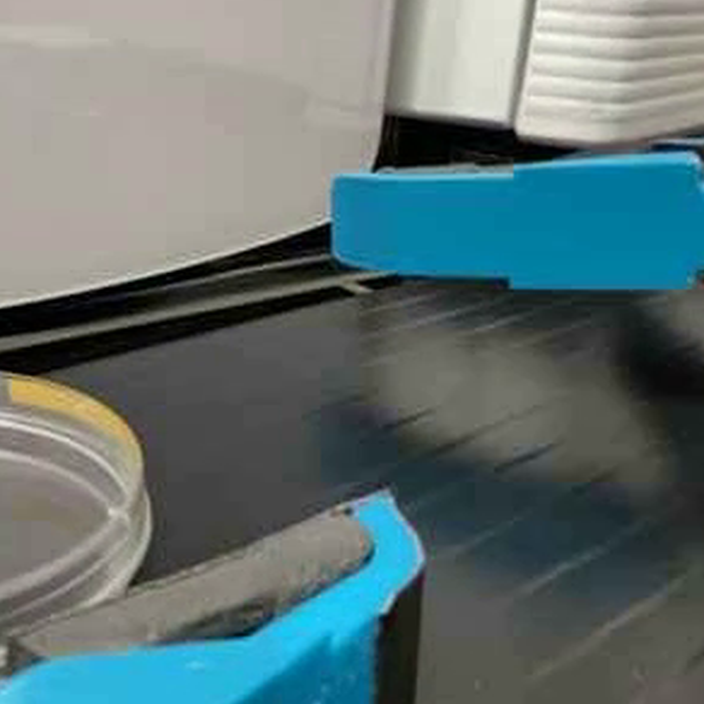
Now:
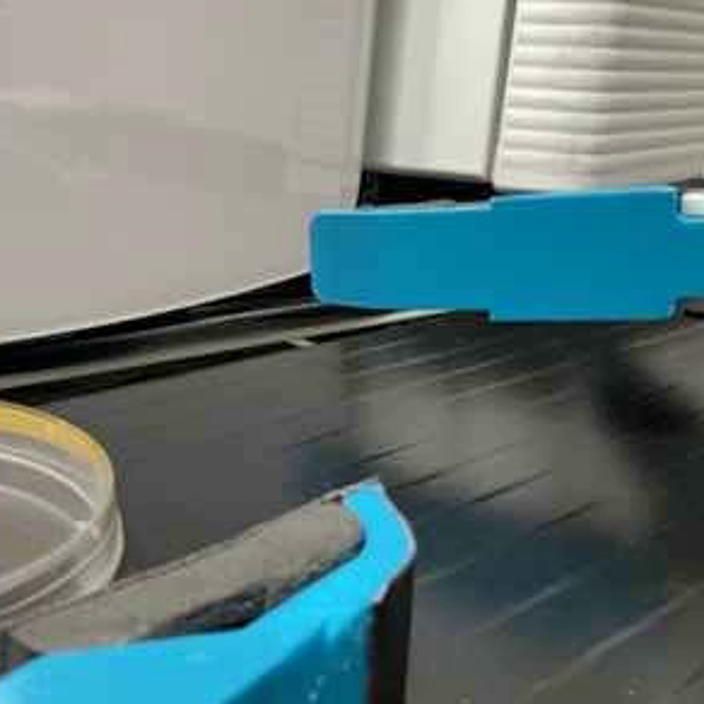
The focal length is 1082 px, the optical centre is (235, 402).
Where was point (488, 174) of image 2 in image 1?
[511, 121]
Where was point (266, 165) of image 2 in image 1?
[287, 113]
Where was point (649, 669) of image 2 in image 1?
[655, 648]
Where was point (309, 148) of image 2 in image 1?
[331, 95]
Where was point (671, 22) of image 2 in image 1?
out of view
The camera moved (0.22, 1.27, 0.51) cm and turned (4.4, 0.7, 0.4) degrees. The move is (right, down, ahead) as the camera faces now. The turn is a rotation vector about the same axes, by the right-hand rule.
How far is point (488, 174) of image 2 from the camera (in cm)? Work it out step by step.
In image 1: (511, 121)
Lens distortion: small
Without the rotation = (511, 121) rotated by (-4.4, -0.7, -0.4) degrees = (491, 207)
Parallax in y = 207 - 174 = 33 px
Pixels from centre = 207 - 402 = -195 px
Depth = (focal length * move down - pixels from centre * move ahead) / parallax = (1082 * 1.27 - (-195) * 0.51) / 33 = (1374.14 - (-99.45)) / 33 = 1473.59 / 33 = 44.7 cm
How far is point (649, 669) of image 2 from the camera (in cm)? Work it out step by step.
In image 1: (655, 648)
Lens distortion: small
Without the rotation = (655, 648) rotated by (-4.4, -0.7, -0.4) degrees = (650, 733)
Parallax in y = 733 - 669 = 64 px
Pixels from centre = 733 - 402 = 331 px
Depth = (focal length * move down - pixels from centre * move ahead) / parallax = (1082 * 1.27 - 331 * 0.51) / 64 = (1374.14 - 168.81) / 64 = 1205.33 / 64 = 18.8 cm
